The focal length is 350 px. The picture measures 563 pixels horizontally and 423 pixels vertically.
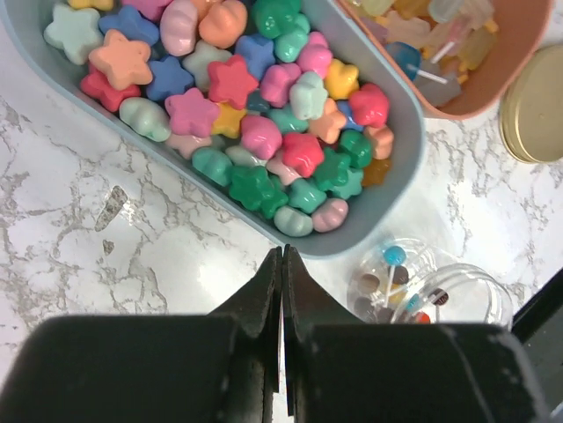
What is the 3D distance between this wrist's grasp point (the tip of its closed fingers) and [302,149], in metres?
0.057

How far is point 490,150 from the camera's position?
0.836 feet

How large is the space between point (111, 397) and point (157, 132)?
15.1 cm

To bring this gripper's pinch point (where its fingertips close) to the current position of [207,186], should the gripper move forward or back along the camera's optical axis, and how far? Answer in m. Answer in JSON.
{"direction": "forward", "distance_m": 0.019}

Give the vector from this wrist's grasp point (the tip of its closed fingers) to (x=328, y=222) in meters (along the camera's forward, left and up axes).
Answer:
(0.047, -0.025, 0.013)

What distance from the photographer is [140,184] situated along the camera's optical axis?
18.4cm

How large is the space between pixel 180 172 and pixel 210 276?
7.4 cm

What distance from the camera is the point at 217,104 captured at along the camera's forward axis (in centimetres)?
16.3

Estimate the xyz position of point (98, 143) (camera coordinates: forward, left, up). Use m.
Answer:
(0.173, 0.095, 0.035)

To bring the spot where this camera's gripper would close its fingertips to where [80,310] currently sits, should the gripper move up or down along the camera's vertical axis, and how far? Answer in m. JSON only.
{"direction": "down", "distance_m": 0.036}

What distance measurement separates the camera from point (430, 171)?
0.242 m

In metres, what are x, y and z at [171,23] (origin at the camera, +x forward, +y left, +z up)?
(0.153, 0.051, 0.084)

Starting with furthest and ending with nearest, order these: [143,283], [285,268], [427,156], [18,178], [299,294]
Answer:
[427,156] → [143,283] → [18,178] → [285,268] → [299,294]

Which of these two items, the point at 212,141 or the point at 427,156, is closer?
the point at 212,141

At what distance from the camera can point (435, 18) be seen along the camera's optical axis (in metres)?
0.193

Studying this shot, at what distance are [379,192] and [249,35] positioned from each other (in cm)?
10.8

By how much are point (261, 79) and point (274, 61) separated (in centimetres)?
1.1

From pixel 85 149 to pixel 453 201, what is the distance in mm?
242

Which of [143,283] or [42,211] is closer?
[42,211]

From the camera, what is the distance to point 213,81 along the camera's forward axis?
0.160 m

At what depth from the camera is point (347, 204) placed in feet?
0.680

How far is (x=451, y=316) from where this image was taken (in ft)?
0.947

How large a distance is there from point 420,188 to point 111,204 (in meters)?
0.198

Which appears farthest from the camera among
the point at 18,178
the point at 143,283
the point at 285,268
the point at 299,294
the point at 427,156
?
the point at 427,156

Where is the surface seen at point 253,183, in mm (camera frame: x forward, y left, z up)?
(175, 17, 15)

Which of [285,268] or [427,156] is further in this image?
[427,156]

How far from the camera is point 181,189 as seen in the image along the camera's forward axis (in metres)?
0.192
